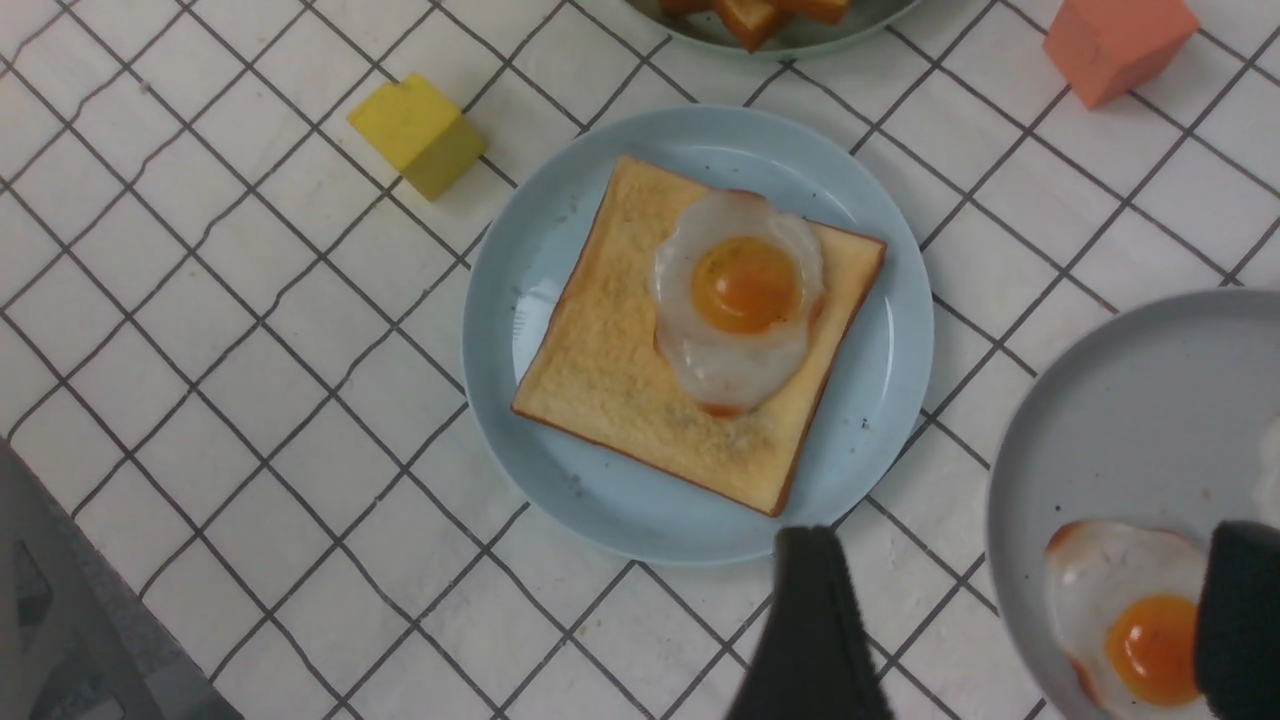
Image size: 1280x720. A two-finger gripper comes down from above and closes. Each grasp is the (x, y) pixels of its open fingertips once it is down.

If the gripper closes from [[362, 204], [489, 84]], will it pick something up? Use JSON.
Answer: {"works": true}

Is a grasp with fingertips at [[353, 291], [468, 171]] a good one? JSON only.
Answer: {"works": false, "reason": "finger_hits_object"}

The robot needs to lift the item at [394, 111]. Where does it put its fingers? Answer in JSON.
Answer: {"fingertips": [[379, 188], [473, 99]]}

